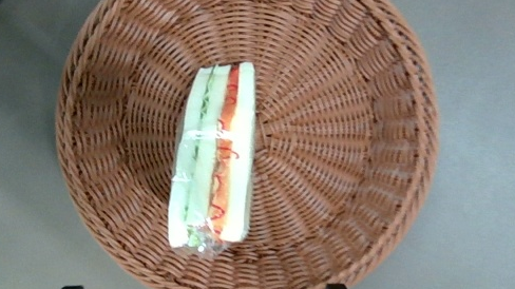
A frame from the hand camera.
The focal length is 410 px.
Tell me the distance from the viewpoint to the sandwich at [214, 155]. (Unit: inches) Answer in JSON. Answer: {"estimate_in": 11.0}
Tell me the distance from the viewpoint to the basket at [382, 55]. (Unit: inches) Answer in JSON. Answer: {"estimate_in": 12.3}
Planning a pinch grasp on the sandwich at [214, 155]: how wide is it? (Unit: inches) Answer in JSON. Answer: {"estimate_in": 2.1}
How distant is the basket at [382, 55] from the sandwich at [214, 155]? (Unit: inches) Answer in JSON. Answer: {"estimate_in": 5.9}
